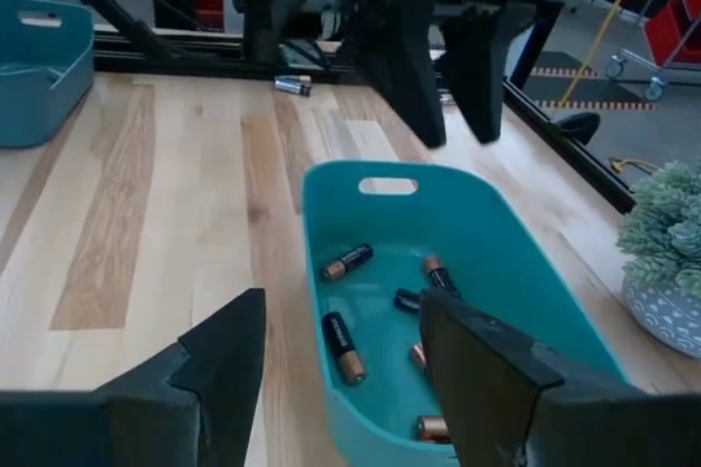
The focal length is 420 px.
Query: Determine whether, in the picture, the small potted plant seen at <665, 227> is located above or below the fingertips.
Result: In the picture, the small potted plant seen at <665, 227> is above the fingertips.
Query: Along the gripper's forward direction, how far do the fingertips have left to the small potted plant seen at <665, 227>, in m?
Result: Something like 0.188 m.
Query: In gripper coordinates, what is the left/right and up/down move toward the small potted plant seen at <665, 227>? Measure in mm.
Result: Go 252 mm to the right and 44 mm down.
